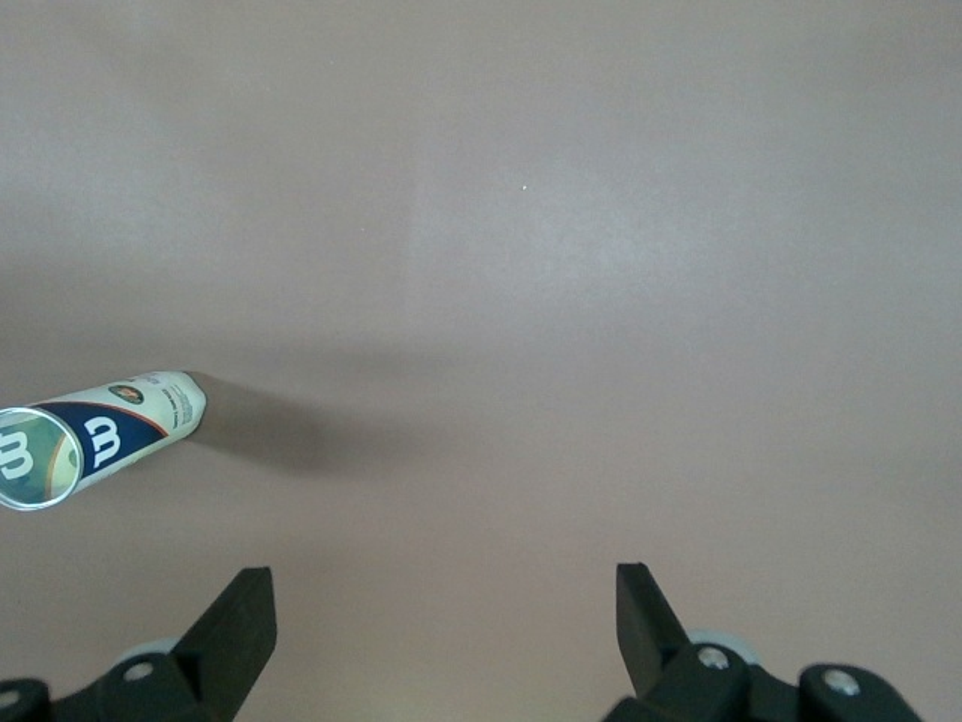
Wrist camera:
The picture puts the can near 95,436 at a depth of 434 millimeters.
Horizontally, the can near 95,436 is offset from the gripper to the left.
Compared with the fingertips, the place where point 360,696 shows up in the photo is lower.
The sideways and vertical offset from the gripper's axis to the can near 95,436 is 280 millimeters left and 27 millimeters down.
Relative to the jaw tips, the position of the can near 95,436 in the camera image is higher.
